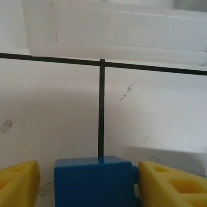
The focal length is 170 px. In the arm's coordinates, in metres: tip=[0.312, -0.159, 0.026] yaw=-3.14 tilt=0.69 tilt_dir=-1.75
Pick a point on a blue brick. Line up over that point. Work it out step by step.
Blue brick: at (94, 182)
Where the gripper would land: (87, 169)
Gap right in the image ~ 0.002 m
Gap up in the image ~ -0.004 m
Image right, in the arm's axes = (cos(yaw), sin(yaw)) = (cos(-3.14), sin(-3.14)) = (-1.000, -0.002)
Image up, in the arm's axes = (-sin(yaw), cos(yaw)) = (0.002, -1.000)
Move = gap right * image right + gap up * image up = 0.002 * (-1.000, -0.002) + (-0.004) * (0.002, -1.000) = (-0.002, 0.004) m
Target = tip + move = (0.312, -0.159) + (-0.002, 0.004) = (0.310, -0.155) m
Distance to move = sqrt((-0.002)**2 + 0.004**2) = 0.004 m
Lined up before moving (within 0.02 m)? 0.004 < 0.02, so yes
